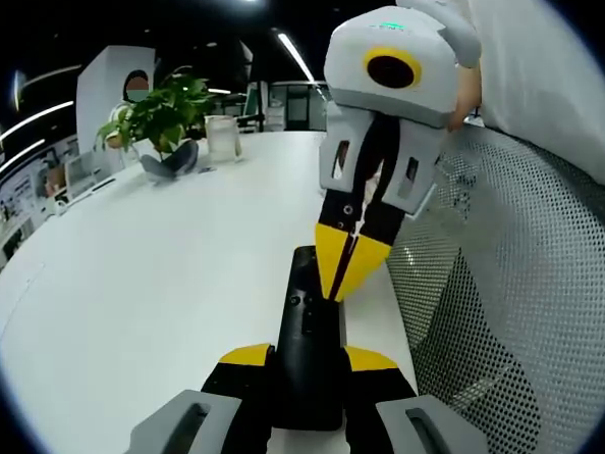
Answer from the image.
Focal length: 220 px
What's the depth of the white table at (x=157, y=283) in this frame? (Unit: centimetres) 17 centimetres.
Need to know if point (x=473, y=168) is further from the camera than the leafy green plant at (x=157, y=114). No.
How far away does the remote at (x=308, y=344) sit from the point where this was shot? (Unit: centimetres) 11 centimetres.
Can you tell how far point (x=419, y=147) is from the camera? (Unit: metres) 0.11 metres.
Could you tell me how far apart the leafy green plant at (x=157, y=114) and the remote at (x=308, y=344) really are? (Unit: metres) 0.62 metres.
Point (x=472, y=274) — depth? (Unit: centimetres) 12 centimetres.
